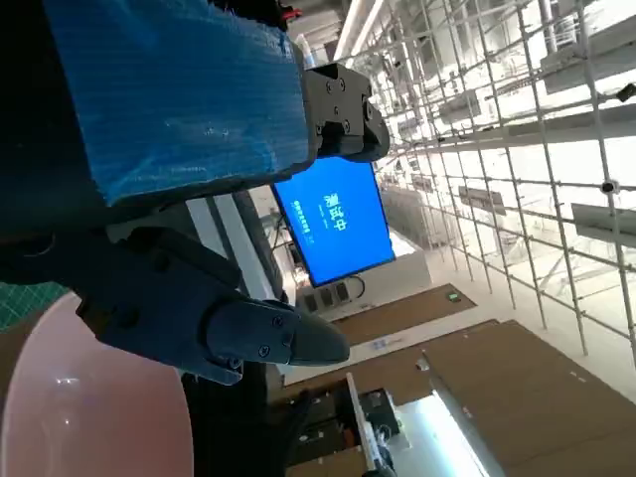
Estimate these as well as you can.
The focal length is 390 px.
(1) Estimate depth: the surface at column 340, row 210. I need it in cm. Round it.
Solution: 140
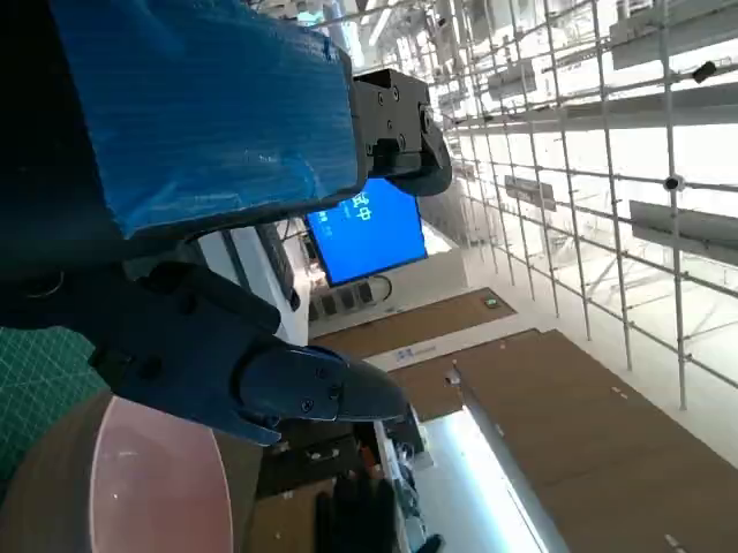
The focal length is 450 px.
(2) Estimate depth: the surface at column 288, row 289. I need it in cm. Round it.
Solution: 135
